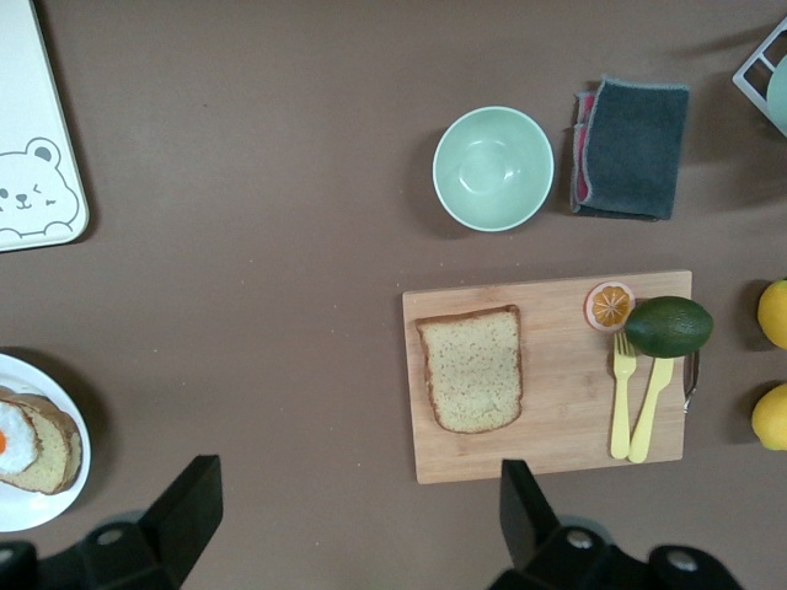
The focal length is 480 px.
- lateral correction for the darker brown crust near (512,307): 14.3 cm right
- the darker brown crust near (512,307) offset above or below gripper aim (wrist camera): 0.5 cm up
- the darker brown crust near (512,307) camera distance: 53.1 cm
